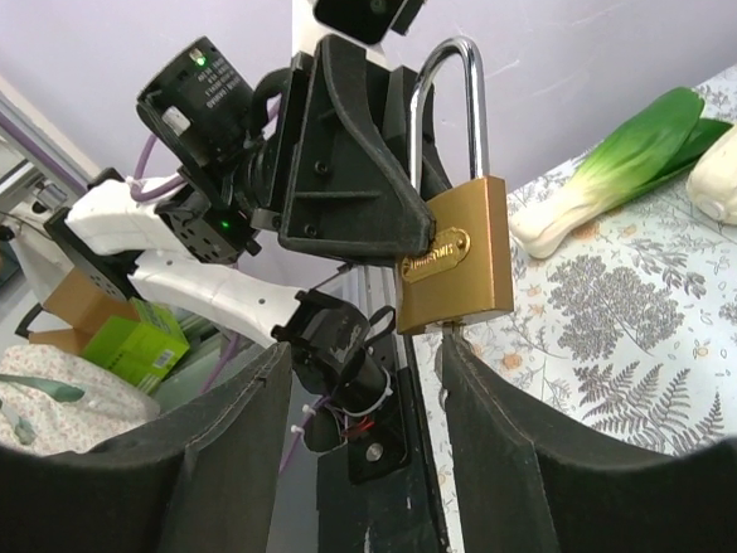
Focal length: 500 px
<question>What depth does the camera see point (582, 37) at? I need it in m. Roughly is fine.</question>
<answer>0.64 m</answer>
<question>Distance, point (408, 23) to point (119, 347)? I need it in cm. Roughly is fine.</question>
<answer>77 cm</answer>
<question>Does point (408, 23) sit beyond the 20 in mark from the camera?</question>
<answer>No</answer>
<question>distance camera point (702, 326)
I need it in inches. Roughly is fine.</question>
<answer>16 in</answer>
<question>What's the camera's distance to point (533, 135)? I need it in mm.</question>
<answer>713 mm</answer>
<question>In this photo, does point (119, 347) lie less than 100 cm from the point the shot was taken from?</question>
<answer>Yes</answer>
